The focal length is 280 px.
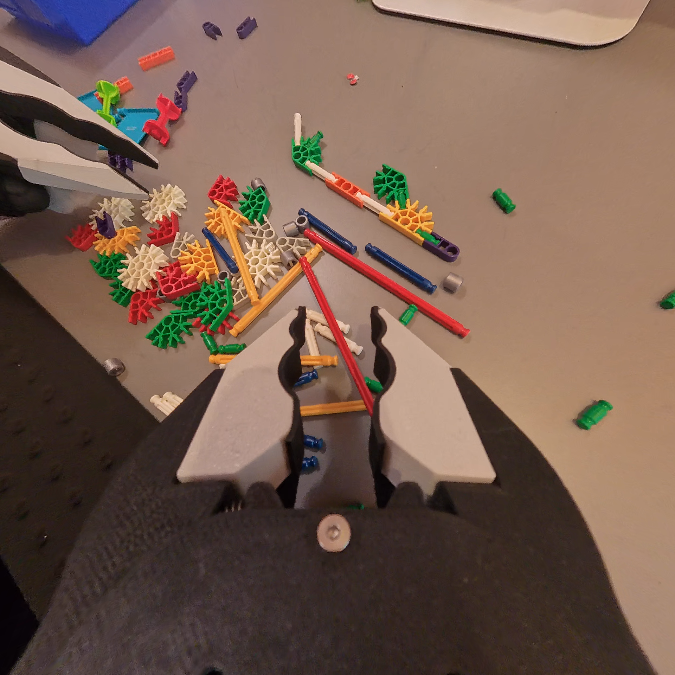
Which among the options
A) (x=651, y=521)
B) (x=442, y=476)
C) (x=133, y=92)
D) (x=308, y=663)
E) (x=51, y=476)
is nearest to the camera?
(x=308, y=663)

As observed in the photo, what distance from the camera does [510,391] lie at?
0.515ft

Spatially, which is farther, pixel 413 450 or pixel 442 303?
pixel 442 303

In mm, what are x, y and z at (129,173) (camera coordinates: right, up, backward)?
(-191, 151, -260)

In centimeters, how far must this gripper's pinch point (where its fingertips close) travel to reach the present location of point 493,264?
10.8

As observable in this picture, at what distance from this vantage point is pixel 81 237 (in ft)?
0.775

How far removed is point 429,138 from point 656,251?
0.164 m

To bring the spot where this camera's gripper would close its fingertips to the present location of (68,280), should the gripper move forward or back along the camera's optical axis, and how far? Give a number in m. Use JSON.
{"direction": "forward", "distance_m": 0.079}

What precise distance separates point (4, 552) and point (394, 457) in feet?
0.740

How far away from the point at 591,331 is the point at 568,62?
219 mm

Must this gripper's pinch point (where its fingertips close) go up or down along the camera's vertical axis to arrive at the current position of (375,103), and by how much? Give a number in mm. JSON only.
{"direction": "up", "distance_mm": 182}

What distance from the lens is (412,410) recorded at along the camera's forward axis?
0.257 feet

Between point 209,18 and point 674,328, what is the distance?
0.505 metres

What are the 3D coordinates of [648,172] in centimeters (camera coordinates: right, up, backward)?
(20.0, 10.6, -18.2)

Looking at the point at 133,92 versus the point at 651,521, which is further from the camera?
the point at 133,92

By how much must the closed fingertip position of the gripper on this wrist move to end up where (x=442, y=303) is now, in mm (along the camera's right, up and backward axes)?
(65, 6, -26)

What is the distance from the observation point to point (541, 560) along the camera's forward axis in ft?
0.163

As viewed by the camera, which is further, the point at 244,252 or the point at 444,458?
the point at 244,252

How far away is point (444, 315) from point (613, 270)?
10.2 cm

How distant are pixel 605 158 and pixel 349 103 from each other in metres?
0.195

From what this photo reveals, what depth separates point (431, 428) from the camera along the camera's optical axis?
0.073m

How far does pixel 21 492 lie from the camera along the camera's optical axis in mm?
161

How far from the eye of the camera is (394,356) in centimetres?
9.8

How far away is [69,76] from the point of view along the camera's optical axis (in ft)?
1.063

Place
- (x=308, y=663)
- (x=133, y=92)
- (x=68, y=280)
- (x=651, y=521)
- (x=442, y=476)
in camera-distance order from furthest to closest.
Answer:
1. (x=133, y=92)
2. (x=68, y=280)
3. (x=651, y=521)
4. (x=442, y=476)
5. (x=308, y=663)

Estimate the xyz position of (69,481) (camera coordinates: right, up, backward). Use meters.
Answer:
(-0.151, -0.081, -0.159)

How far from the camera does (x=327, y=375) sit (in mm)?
176
